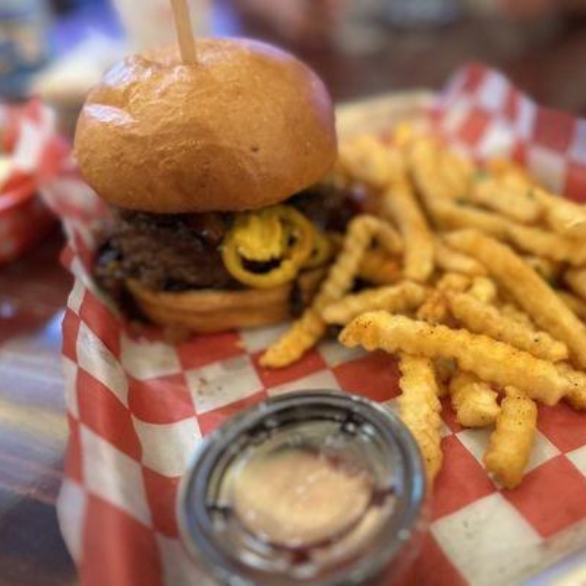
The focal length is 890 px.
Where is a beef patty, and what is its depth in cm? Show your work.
Pixel: (192, 243)
Edge pixels: (95, 267), (350, 205)
Apparent size = √((350 − 95)² + (267 − 205)²) = 262 px
True size ≈ 10.9 cm
Depth = focal length × true size / apparent size = 890 × 10.9 / 262 = 37.0 cm
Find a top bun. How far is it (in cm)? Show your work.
Pixel: (207, 129)
Edge pixels: (75, 141), (333, 117)
Apparent size = √((333 − 75)² + (141 − 117)²) = 259 px
True size ≈ 10.0 cm
Depth = focal length × true size / apparent size = 890 × 10.0 / 259 = 34.4 cm
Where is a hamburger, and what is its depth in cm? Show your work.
Pixel: (213, 182)
Edge pixels: (198, 44), (227, 328)
Apparent size = √((227 − 198)² + (328 − 44)²) = 285 px
True size ≈ 11.4 cm
Depth = focal length × true size / apparent size = 890 × 11.4 / 285 = 35.6 cm
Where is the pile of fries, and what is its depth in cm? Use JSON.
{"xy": [487, 292], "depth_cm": 35.4}
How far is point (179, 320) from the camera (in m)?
0.384
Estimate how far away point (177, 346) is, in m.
0.385
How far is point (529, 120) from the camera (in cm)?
47.0
